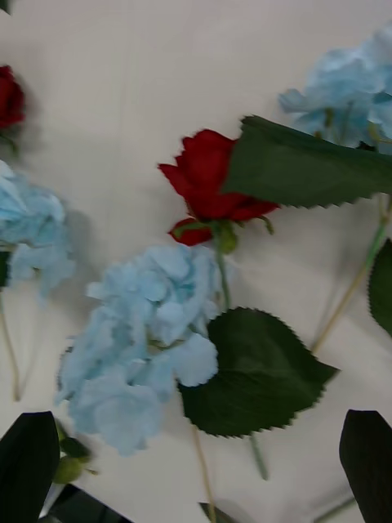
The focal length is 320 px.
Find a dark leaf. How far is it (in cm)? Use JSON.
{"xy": [285, 384], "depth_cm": 20.2}
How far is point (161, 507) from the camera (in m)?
0.356
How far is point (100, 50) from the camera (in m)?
0.302
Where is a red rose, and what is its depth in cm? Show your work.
Location: (203, 164)
Edge pixels: (187, 137), (223, 219)
Apparent span = sqrt((223 - 187)**2 + (219 - 137)**2) = 90 px
Physical span ~ 6.1 cm
Depth = focal length * physical span / apparent span = 320 * 6.1 / 90 = 21.7 cm
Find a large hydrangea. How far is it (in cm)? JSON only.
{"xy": [340, 96], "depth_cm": 21.6}
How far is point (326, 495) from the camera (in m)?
0.278
